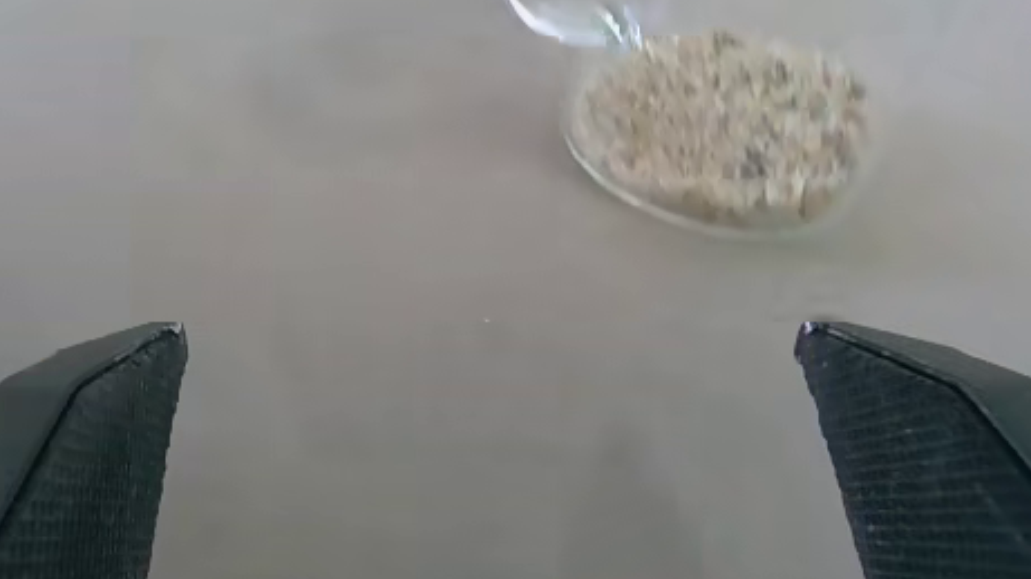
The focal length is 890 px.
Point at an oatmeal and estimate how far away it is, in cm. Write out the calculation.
Position in the image: (721, 126)
Edges: (586, 94), (857, 160)
Span in pixels = √((857 − 586)² + (160 − 94)²) = 279 px
Actual span ≈ 5.5 cm
Depth = focal length × actual span / span in pixels = 890 × 5.5 / 279 = 17.5 cm
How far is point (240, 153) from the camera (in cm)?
16.8
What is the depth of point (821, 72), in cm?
19.1
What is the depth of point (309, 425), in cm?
12.1
